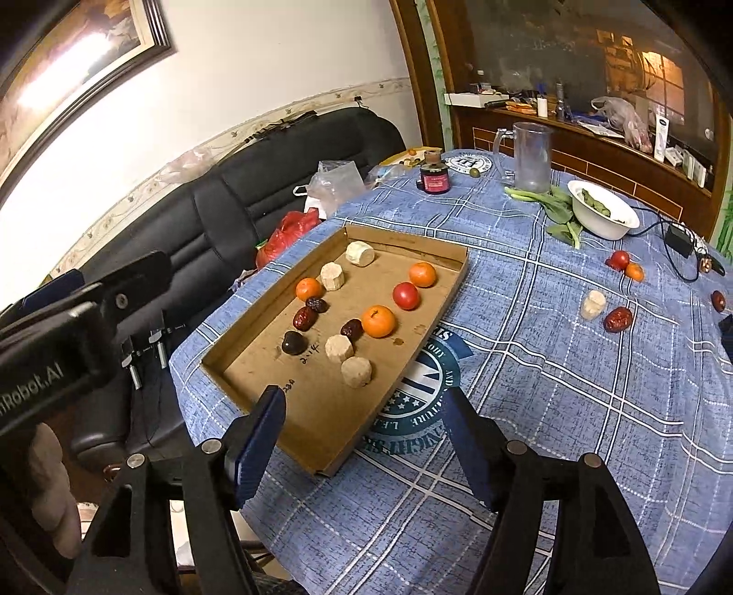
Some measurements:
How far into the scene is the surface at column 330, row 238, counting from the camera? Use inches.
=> 16.3 in
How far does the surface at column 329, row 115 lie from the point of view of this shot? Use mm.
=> 1109 mm
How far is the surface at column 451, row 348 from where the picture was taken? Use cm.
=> 28.3 cm
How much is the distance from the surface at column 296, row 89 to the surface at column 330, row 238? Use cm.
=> 124.3 cm
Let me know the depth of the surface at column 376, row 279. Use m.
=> 0.375 m
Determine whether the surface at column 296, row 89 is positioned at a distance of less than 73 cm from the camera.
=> no
